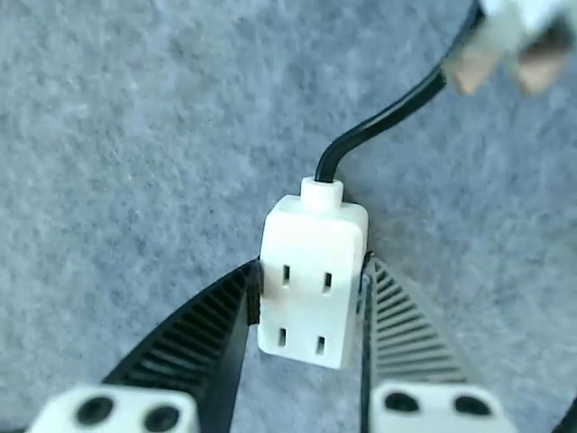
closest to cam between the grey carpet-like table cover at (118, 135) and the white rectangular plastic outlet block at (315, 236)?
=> the white rectangular plastic outlet block
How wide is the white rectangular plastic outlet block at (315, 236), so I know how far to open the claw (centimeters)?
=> approx. 3.0 cm
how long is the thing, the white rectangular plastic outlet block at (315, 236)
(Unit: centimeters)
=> approx. 5.7 cm
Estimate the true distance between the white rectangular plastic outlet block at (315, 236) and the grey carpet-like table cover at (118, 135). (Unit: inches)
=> approx. 3.0 in
